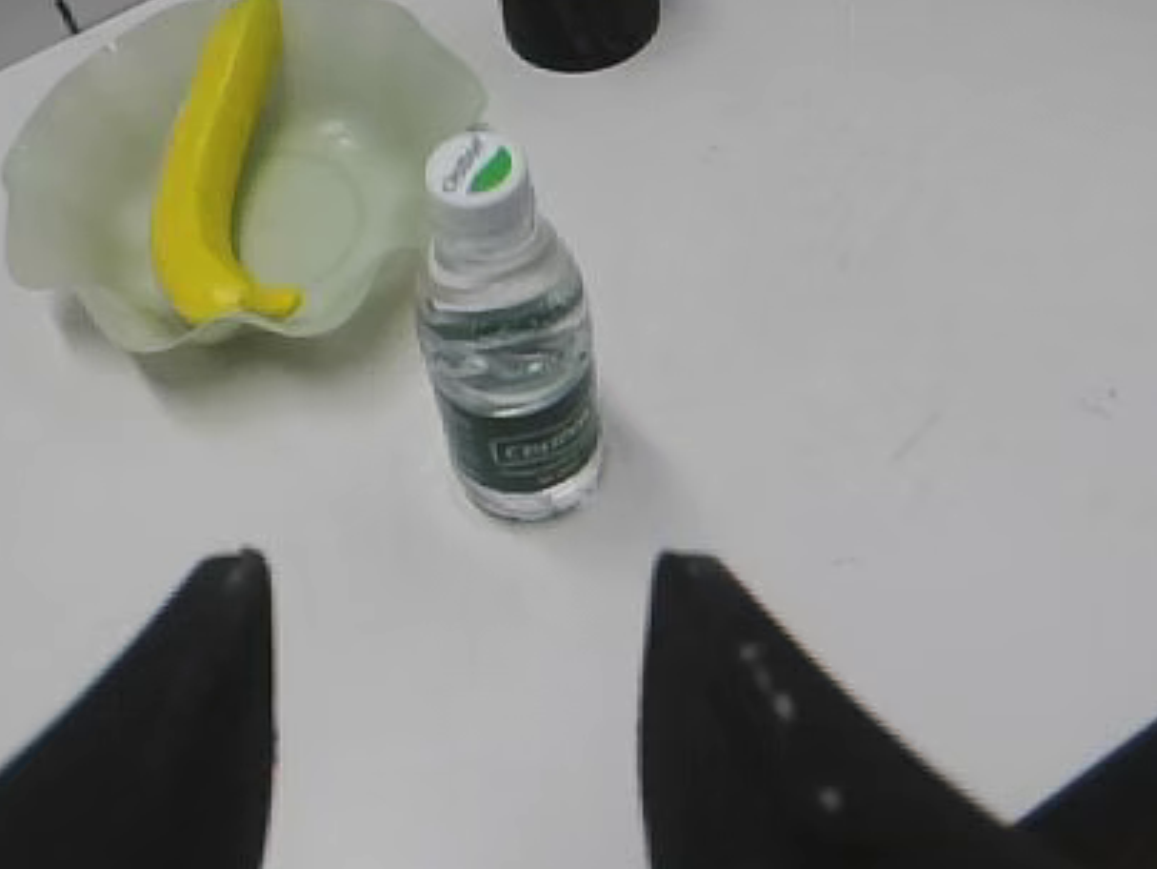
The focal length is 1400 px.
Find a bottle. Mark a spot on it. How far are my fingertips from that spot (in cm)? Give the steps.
Where the fingertips would meet: at (448, 644), depth ≈ 12.0 cm
Bottle: at (507, 327), depth ≈ 44.7 cm
Forward = object depth - fingertip depth = 44.7 - 12.0 = 32.7 cm
Right of the fingertips ≈ 2.5 cm
Down from the fingertips ≈ -1.5 cm
Distance = √(forward² + right² + down²) = √(32.7² + 2.5² + (-1.5)²) = 32.8 cm
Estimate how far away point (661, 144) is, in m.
0.65
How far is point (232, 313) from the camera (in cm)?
56.4
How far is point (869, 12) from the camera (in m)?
0.69
